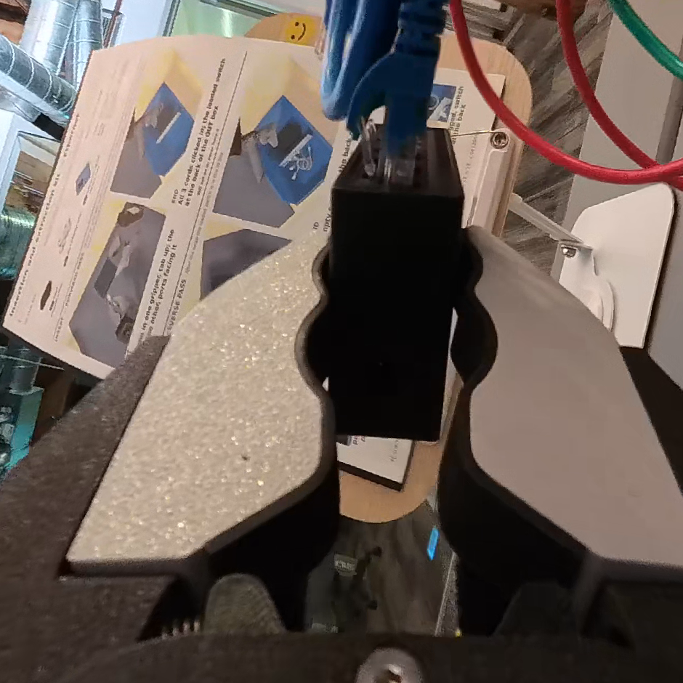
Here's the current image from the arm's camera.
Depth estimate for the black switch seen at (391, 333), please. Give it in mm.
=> 112 millimeters
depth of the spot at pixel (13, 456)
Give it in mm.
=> 4370 millimeters
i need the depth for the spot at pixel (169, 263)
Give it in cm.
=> 45.5 centimeters
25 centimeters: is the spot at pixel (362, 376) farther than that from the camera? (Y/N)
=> N
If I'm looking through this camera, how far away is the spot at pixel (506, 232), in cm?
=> 317.9 centimeters
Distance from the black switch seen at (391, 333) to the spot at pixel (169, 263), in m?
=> 0.374 meters
